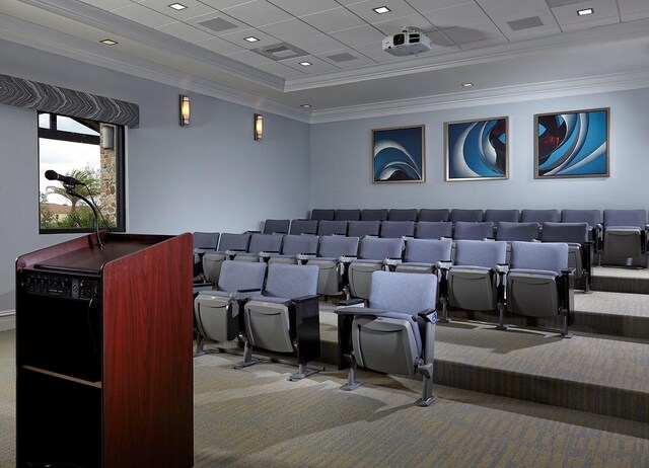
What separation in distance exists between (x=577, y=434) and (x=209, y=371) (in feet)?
8.02

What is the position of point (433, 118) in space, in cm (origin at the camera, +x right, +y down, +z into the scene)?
(185, -197, 920)

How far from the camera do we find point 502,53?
269 inches

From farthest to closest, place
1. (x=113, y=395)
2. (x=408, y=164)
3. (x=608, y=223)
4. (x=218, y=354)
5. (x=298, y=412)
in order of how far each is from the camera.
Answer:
(x=408, y=164), (x=608, y=223), (x=218, y=354), (x=298, y=412), (x=113, y=395)

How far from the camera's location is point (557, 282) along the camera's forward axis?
4348 mm

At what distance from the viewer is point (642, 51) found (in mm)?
6566

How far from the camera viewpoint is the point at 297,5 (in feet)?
18.1

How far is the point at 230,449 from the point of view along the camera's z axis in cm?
266

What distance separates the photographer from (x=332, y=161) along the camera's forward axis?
1028 cm

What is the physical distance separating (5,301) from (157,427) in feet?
13.7

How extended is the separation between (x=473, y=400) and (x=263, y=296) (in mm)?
1698

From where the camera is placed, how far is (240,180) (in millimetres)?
8703

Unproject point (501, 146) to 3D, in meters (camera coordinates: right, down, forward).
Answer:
(2.80, -1.39, 8.60)

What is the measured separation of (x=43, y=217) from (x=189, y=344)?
451cm

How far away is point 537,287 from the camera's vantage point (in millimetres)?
4316

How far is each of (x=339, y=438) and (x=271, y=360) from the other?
1.55 meters

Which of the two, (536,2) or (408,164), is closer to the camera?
(536,2)

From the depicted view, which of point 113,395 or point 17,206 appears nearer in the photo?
point 113,395

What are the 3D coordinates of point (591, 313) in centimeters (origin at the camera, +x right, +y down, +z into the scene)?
(221, 66, 449)

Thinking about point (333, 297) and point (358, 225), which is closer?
point (333, 297)

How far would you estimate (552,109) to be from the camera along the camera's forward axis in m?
8.21

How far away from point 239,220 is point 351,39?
3458 millimetres

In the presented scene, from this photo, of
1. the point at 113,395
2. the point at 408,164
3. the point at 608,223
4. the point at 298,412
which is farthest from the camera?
the point at 408,164
